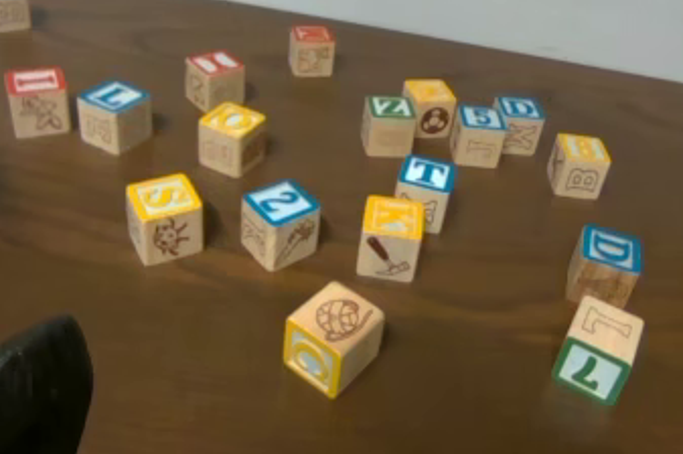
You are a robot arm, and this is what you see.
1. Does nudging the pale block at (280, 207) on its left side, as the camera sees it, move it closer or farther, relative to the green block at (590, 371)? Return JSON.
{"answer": "closer"}
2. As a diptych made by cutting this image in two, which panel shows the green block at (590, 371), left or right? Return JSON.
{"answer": "right"}
